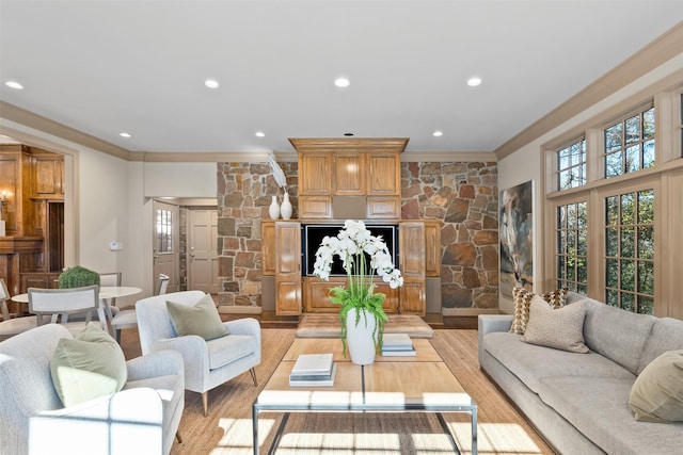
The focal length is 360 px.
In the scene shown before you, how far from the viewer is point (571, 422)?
190 centimetres

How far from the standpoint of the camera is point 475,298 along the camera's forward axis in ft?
19.9

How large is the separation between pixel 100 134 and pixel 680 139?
635 centimetres

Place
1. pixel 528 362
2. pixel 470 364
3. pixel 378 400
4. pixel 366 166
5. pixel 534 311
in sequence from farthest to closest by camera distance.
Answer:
1. pixel 366 166
2. pixel 470 364
3. pixel 534 311
4. pixel 528 362
5. pixel 378 400

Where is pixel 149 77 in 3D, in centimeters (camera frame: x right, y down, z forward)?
(-168, -132, 320)

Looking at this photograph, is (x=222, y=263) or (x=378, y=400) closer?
(x=378, y=400)

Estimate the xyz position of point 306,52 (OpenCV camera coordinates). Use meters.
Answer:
(-0.27, -1.34, 2.79)

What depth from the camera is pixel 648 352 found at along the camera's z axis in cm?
215

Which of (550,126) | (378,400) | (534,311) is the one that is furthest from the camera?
(550,126)

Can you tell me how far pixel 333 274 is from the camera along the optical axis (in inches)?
216

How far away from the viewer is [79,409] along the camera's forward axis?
160 centimetres

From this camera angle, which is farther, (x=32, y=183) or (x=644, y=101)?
(x=32, y=183)

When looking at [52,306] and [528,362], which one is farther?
[52,306]

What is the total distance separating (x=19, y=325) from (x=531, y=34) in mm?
4951

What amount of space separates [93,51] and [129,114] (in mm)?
1570

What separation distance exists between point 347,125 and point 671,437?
158 inches

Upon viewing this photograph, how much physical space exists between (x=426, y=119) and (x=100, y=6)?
332cm

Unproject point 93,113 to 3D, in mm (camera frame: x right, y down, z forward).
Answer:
(-2847, -1310, 4176)

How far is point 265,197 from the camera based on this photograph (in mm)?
6160

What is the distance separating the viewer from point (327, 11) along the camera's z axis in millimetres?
2262

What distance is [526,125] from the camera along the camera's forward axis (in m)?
4.66

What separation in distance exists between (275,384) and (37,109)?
13.8ft

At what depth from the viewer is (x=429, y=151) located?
6.02m
